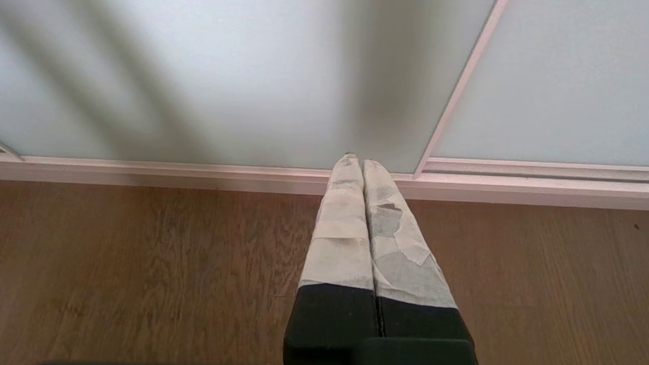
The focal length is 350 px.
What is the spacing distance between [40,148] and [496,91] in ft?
2.79

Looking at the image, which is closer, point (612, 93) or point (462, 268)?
point (612, 93)

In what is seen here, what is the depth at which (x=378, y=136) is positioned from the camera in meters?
0.61

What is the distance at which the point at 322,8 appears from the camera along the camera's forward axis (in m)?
0.39

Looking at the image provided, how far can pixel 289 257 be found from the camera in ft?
2.33

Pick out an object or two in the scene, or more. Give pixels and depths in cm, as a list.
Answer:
- door [221,72]: 49.4 cm

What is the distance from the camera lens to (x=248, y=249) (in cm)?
71.6

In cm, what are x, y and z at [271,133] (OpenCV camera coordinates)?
(-9.6, -8.7, 62.5)

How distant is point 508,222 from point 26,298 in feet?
3.29

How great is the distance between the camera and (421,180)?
743mm

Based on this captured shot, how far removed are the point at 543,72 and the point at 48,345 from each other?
93.9cm

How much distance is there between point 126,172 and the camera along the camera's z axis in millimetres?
740

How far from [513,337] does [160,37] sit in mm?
771

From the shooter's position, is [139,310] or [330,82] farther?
[139,310]

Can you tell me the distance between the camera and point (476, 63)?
46.1cm

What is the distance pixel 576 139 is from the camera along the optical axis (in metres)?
0.61

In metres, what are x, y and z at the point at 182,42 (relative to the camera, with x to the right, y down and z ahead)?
(-0.185, -0.181, 0.449)

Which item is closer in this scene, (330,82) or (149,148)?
(330,82)
